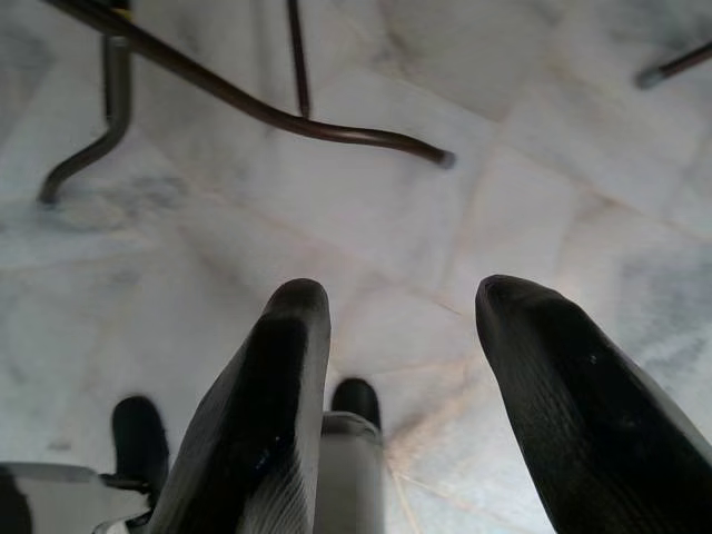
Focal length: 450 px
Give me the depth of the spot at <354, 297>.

Around 0.670m.

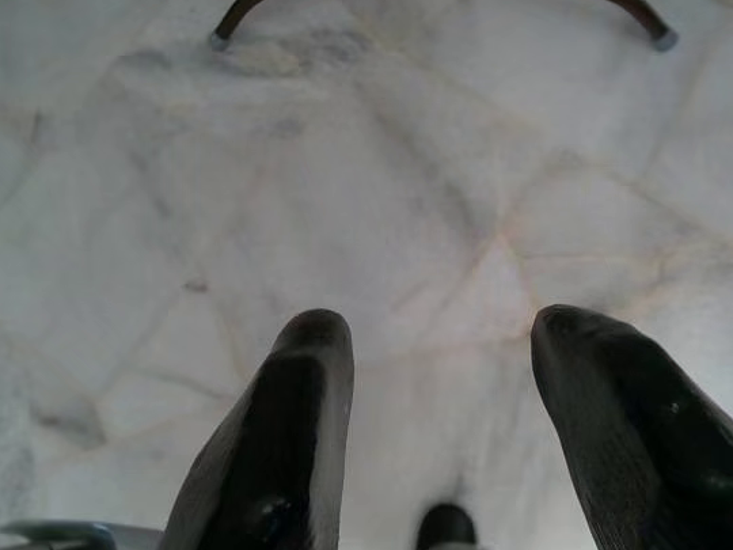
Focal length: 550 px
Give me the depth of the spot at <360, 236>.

Around 0.732m.

